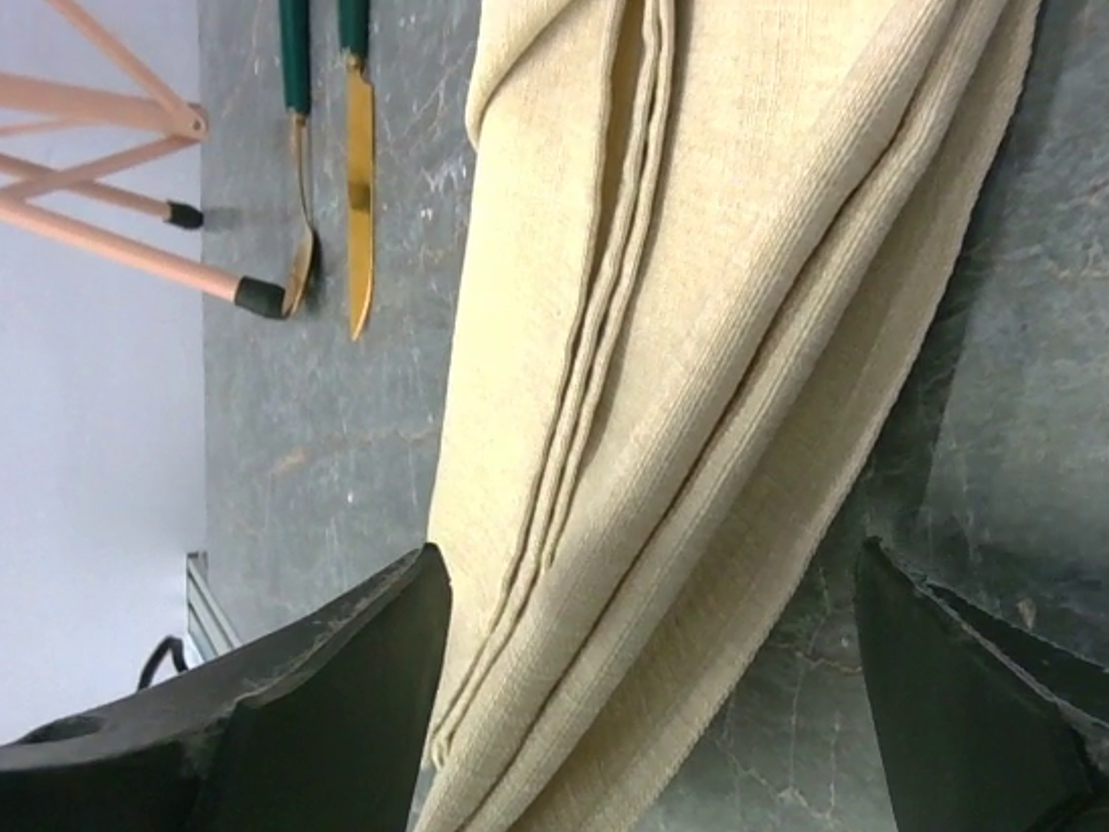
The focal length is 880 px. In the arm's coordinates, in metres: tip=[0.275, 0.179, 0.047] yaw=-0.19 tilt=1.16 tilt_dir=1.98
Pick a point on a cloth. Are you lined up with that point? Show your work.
Cloth: pixel (737, 128)
Spot straight below the gripper: (651, 564)
Offset right in the picture ≈ -0.009 m (as if seen from straight overhead; perspective puts the point's pixel right of the landing spot)
Offset up in the picture ≈ 0.083 m
Picture right, in the arm's axes = (cos(yaw), sin(yaw)) = (cos(-0.19), sin(-0.19)) = (0.982, -0.189)
Picture up, in the arm's axes = (-sin(yaw), cos(yaw)) = (0.189, 0.982)
Move = offset right · picture right + offset up · picture up = -0.009 · (0.982, -0.189) + 0.083 · (0.189, 0.982) = (0.007, 0.083) m
Target = tip + move = (0.275, 0.179) + (0.007, 0.083) = (0.282, 0.262) m
Length of the move = √(0.007² + 0.083²) = 0.083 m
Lined up (within 0.02 m)? 0.083 ≥ 0.02, so no
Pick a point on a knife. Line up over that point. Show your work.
Knife: pixel (357, 322)
Spot straight below the gripper: (651, 564)
Offset right in the picture ≈ -0.271 m
Offset up in the picture ≈ 0.075 m
Picture right, in the arm's axes = (cos(yaw), sin(yaw)) = (cos(-0.19), sin(-0.19)) = (0.982, -0.189)
Picture up, in the arm's axes = (-sin(yaw), cos(yaw)) = (0.189, 0.982)
Move = offset right · picture right + offset up · picture up = -0.271 · (0.982, -0.189) + 0.075 · (0.189, 0.982) = (-0.252, 0.125) m
Target = tip + move = (0.275, 0.179) + (-0.252, 0.125) = (0.023, 0.304) m
Length of the move = √((-0.252)² + 0.125²) = 0.281 m
Already lined up (within 0.02 m)? 0.281 ≥ 0.02, so no
